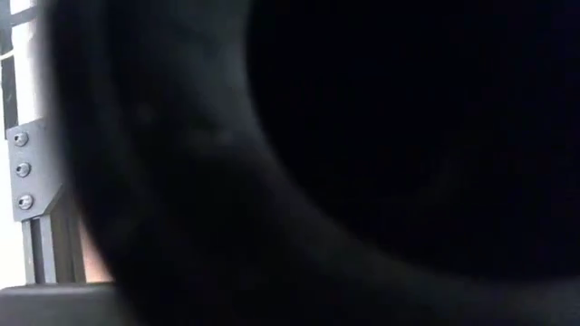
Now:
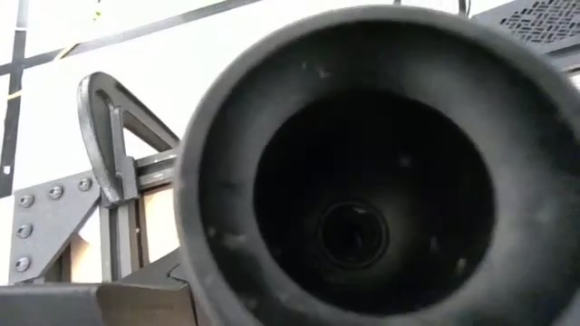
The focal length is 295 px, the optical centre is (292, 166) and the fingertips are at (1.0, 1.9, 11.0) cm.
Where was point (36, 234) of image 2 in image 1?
[34, 175]
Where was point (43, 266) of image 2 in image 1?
[46, 206]
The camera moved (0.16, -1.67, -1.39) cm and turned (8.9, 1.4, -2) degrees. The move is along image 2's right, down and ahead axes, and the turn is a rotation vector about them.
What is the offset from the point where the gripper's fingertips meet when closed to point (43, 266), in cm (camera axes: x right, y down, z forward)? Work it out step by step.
Same point in image 1: (46, 206)
Lens distortion: small
Corrected for the turn = (46, 206) rotated by (-8.9, -1.4, 2) degrees = (23, 246)
Shift in x = 23 − 43 = -20 px
Pixels from centre = 23 − 292 = -269 px
Depth = (focal length × move right − pixels from centre × move ahead) ÷ shift = (295 × 0.16 − (-269) × (-1.39)) ÷ (-20) = (47.2 − 373.91) ÷ (-20) = -326.71 ÷ (-20) = 16.3 cm
Right of the camera ≈ -13.9 cm
Down from the camera ≈ 5.7 cm
Offset = (right, down, depth) − fingertips = (-13.9, 5.7, 16.3) − (1.0, 1.9, 11.0) = (-14.9, 3.8, 5.3) cm
Would the fingertips close on that exact spot? no
